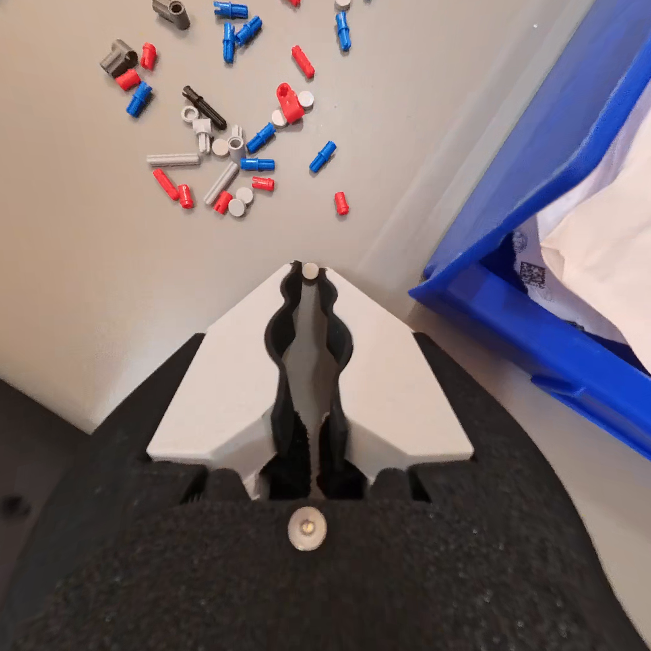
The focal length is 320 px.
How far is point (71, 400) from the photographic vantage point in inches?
5.62

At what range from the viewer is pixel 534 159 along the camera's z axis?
0.09m

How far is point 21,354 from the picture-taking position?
14.0cm

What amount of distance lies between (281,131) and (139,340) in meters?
0.12

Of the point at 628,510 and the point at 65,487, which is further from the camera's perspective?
the point at 628,510

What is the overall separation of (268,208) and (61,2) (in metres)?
0.14

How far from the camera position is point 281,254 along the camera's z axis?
15.1 cm

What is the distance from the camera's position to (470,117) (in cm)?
15.9

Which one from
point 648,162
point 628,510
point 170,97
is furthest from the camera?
point 628,510

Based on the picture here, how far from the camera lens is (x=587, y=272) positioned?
99 mm

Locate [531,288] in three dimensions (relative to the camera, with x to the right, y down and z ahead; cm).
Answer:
(8.7, -1.7, 14.0)

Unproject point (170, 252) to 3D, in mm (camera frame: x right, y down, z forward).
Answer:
(-73, -35, 146)

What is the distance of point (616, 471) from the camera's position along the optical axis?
0.553 feet

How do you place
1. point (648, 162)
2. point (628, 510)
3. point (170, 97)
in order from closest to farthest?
point (648, 162), point (170, 97), point (628, 510)

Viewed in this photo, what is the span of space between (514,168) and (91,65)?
0.19 meters

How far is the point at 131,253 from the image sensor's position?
144 millimetres

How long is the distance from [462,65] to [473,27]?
2.1 centimetres

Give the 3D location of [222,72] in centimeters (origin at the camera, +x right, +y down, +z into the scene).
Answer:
(-5.0, -12.3, 14.6)

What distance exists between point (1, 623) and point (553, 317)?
14.3 centimetres

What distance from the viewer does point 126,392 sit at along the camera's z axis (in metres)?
0.14

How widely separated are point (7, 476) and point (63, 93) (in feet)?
0.55

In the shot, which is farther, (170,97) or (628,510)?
(628,510)

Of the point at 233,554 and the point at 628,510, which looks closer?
the point at 233,554
